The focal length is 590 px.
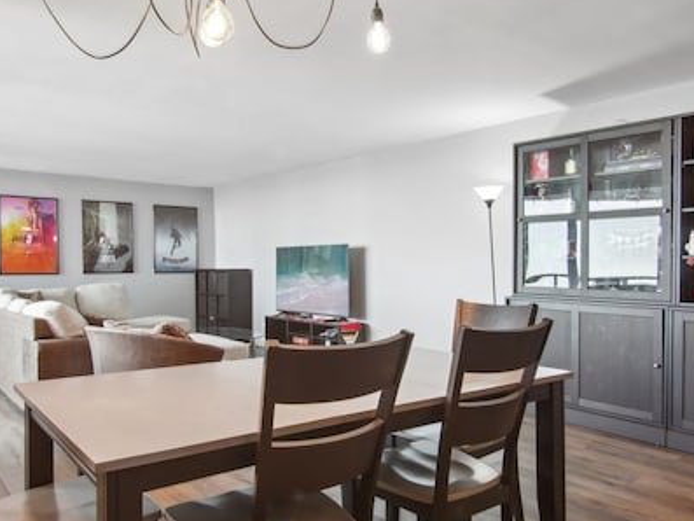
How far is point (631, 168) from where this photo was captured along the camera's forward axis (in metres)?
3.97

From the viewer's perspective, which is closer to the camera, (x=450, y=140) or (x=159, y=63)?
(x=159, y=63)

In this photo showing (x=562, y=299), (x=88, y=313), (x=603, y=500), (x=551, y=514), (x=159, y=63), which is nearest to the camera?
(x=551, y=514)

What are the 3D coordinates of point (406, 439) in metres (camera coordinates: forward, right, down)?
(2.32, 0.23, 0.71)

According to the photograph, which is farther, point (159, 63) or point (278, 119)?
point (278, 119)

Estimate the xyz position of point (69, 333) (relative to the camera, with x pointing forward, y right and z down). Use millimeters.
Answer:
(4230, -2001, 523)

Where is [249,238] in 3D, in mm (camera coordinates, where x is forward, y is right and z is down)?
(8189, -1362, -301)

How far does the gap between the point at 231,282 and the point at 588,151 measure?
5209mm

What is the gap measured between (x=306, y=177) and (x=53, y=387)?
549 cm

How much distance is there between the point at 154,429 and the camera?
4.58 feet

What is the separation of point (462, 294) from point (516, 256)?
88 centimetres

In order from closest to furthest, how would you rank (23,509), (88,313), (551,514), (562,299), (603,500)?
1. (23,509)
2. (551,514)
3. (603,500)
4. (562,299)
5. (88,313)

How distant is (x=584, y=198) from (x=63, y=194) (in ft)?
21.1

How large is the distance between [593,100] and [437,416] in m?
3.35

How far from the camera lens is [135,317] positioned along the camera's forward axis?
26.2 ft

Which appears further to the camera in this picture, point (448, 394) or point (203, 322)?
point (203, 322)

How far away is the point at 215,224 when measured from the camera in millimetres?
8995

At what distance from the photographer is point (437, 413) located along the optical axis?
1.79 metres

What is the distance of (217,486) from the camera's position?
2.96 metres

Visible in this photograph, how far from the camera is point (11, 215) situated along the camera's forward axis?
726 cm

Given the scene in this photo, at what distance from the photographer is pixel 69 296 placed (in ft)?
22.7

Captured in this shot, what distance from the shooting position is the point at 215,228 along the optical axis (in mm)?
8995

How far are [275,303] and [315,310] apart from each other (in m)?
1.09
